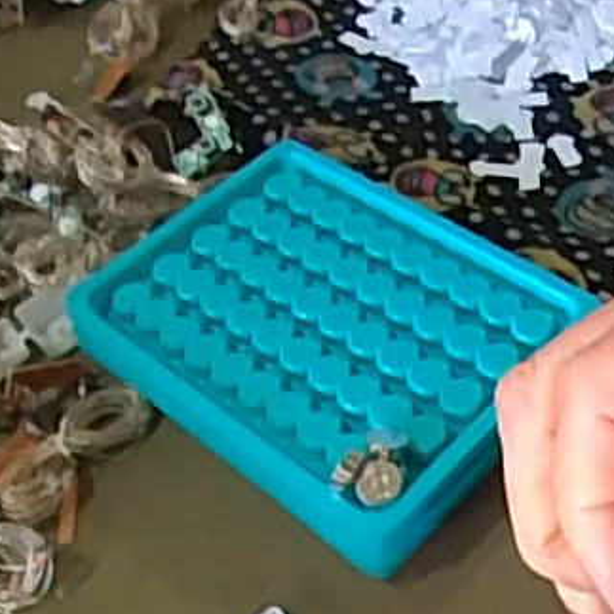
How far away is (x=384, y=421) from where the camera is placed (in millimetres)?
298

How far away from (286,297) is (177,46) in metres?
0.187

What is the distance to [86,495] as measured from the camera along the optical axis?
32.3cm

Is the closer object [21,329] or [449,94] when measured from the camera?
[21,329]

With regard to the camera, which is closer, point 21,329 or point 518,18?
point 21,329

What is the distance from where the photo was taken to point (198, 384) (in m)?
0.322

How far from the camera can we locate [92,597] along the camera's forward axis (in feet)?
0.996

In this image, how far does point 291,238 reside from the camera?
0.354 meters

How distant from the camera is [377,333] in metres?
0.321

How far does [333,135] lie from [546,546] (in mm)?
225

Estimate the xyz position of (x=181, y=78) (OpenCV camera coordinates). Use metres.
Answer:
(-0.049, -0.090, 0.443)

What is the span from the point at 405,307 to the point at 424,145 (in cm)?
9.1

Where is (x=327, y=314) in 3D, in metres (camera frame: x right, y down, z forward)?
(0.006, 0.002, 0.329)

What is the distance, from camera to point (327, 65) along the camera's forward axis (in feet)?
1.438

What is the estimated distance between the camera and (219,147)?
0.394 m

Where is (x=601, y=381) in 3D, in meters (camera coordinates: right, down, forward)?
(0.050, 0.013, 0.187)

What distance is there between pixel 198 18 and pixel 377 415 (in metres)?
0.249

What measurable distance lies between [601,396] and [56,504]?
0.182 m

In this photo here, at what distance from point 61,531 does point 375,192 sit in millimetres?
137

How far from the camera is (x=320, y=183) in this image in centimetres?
36.8
